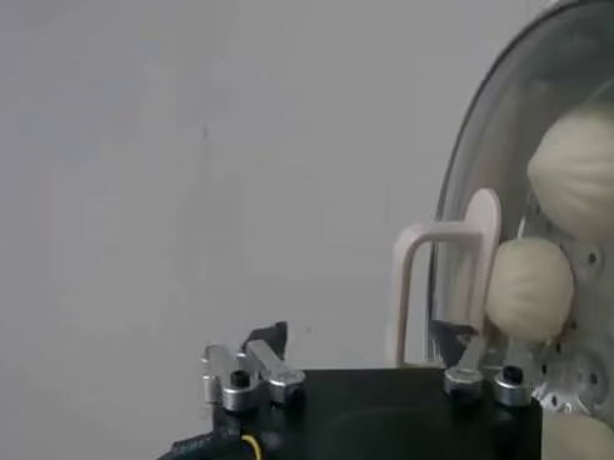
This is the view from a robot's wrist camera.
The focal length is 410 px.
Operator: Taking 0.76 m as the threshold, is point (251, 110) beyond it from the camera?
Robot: No.
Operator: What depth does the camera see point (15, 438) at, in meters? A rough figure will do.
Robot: About 0.52 m.
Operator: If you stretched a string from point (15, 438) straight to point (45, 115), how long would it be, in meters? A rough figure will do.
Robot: About 0.39 m.
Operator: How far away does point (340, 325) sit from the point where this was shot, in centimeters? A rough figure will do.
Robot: About 50 cm.
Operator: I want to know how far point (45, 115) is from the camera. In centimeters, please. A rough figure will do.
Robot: About 47 cm.
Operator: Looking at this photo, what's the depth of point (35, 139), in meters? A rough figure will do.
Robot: About 0.47 m.
